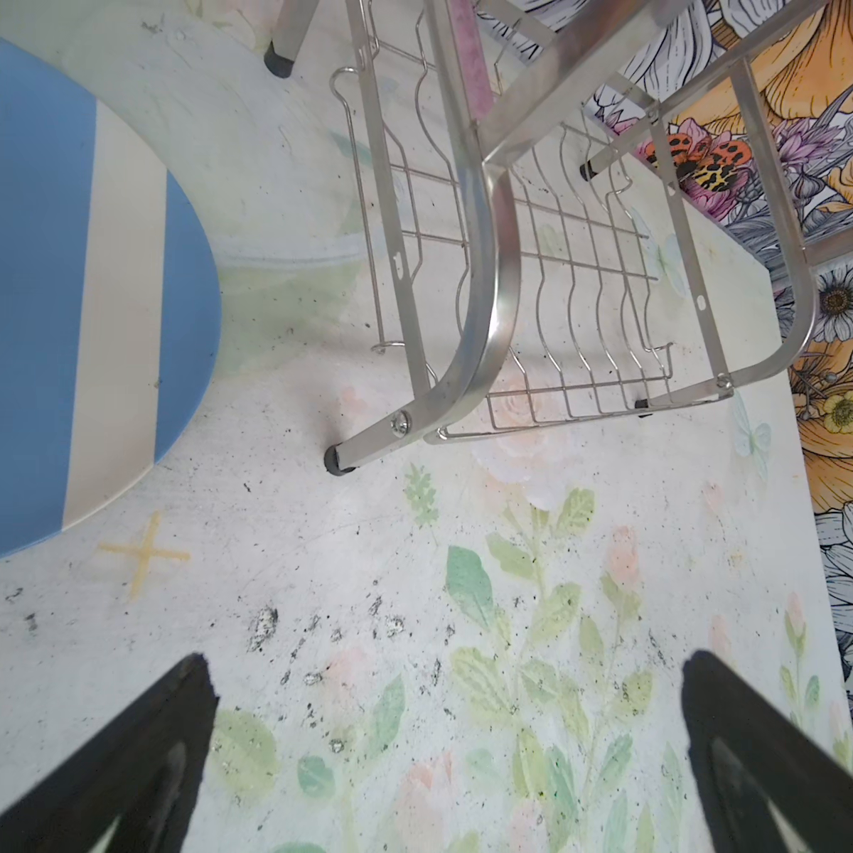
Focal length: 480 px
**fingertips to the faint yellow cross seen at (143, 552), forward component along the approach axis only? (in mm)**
In the gripper's forward direction, the gap from the tips to the faint yellow cross seen at (143, 552) measures 92 mm.

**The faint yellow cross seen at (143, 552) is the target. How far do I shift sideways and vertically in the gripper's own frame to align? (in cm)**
To center the faint yellow cross seen at (143, 552) on the tool axis, the gripper moves 12.9 cm left and 5.1 cm down.

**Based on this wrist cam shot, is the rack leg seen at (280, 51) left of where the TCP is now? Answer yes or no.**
Yes.

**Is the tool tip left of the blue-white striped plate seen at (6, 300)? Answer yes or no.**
No.

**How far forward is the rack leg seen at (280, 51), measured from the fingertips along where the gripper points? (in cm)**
In the pointing direction, the distance still to close between the jaws and the rack leg seen at (280, 51) is 27.5 cm.

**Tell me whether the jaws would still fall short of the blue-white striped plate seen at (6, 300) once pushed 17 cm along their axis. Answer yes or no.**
No.

